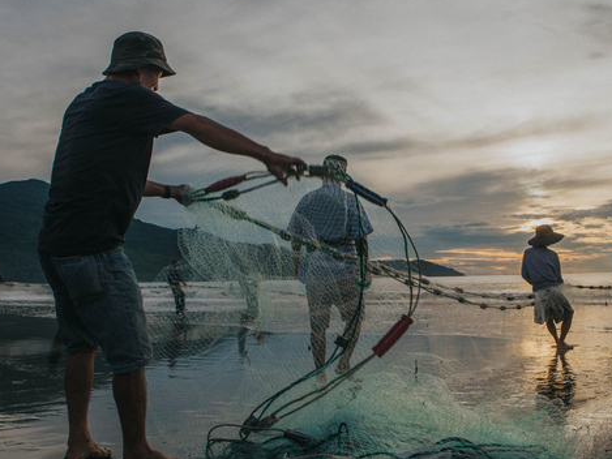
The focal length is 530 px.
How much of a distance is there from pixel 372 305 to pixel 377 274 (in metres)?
0.21

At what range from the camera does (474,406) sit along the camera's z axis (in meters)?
3.49

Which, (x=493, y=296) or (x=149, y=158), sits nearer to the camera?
(x=149, y=158)

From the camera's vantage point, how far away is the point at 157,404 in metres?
4.66

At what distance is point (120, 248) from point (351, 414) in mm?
1543

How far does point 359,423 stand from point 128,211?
5.43 ft

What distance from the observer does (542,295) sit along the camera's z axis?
25.6 ft

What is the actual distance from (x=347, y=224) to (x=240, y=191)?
0.77 meters

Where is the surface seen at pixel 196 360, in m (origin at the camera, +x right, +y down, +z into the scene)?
(-1.09, 1.33, 5.73)

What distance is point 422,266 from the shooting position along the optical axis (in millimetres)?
3605

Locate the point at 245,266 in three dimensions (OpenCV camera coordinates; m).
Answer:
(-0.40, 0.25, 3.74)

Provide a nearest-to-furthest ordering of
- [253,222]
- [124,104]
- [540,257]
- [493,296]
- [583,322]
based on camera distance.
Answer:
1. [124,104]
2. [253,222]
3. [493,296]
4. [540,257]
5. [583,322]

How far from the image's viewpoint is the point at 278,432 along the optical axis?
123 inches

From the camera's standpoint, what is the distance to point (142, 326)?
2964mm

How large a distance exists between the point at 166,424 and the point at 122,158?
7.02 feet

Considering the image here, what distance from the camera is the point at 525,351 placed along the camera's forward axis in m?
8.02

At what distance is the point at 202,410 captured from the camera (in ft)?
14.7

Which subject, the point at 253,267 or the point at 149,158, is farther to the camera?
the point at 253,267

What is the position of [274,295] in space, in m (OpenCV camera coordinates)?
(-0.21, 0.46, 3.84)

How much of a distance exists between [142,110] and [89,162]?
38 centimetres

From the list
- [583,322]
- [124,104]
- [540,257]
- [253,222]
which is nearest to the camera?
[124,104]

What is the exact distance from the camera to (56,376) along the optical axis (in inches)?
264

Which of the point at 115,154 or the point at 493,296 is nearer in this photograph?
the point at 115,154
